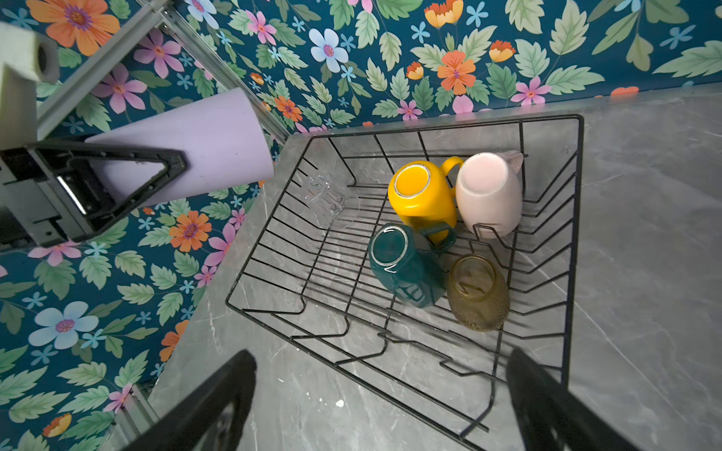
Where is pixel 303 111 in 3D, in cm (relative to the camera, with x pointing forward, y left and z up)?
(73.2, 21.6, 28.9)

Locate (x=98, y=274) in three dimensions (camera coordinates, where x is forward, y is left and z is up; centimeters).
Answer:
(54.4, 60.3, -11.5)

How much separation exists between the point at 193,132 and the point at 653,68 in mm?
598

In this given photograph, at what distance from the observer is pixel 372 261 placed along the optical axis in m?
0.290

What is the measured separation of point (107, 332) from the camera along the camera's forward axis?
22.12 inches

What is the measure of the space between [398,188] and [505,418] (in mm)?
280

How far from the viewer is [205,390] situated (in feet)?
0.233

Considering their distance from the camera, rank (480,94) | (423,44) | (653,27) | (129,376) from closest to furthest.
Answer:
1. (653,27)
2. (423,44)
3. (480,94)
4. (129,376)

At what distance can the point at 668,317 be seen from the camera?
264 mm

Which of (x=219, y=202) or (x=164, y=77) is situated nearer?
(x=164, y=77)

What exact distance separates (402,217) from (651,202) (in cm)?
30.8

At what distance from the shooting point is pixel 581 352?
282 millimetres

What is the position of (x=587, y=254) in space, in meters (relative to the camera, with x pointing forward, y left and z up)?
(0.321, -0.265, -0.044)

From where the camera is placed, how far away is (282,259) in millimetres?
569

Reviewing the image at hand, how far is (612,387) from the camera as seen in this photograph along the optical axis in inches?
10.22

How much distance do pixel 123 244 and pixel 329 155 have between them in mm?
509

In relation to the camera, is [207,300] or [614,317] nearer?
[614,317]

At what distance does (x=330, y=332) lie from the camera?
432 mm

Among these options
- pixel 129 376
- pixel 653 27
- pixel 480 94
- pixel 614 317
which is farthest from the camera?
pixel 129 376

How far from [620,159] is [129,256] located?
955 mm

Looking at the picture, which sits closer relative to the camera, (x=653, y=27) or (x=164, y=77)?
(x=653, y=27)

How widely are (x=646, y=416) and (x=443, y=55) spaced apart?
0.525m

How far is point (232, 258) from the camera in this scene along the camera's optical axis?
66.0 cm
